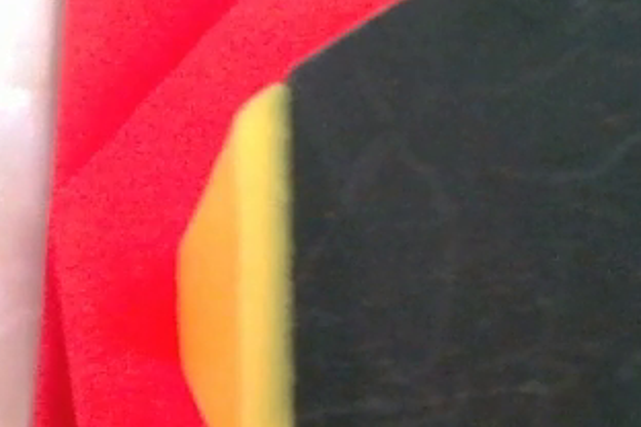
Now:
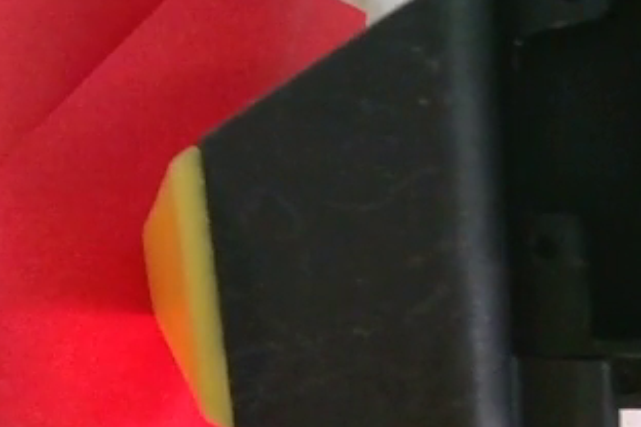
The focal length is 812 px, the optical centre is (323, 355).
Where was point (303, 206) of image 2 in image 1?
moved
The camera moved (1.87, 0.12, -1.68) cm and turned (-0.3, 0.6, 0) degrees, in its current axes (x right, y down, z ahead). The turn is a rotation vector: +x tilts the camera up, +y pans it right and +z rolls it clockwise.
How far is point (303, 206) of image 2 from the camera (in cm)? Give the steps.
Same point in image 1: it moved, so can't triangulate
Estimated depth ≈ 7.9 cm
